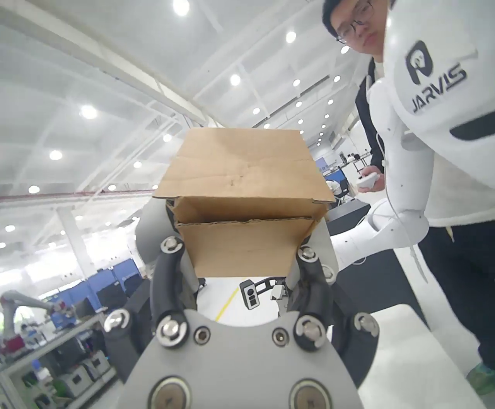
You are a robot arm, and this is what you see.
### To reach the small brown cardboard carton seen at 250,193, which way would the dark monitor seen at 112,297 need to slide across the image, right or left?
right

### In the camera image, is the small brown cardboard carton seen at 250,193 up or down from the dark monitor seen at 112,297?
up

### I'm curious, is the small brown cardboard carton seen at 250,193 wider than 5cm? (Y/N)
Y.

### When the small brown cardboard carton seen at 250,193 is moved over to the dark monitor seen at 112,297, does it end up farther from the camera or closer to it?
farther

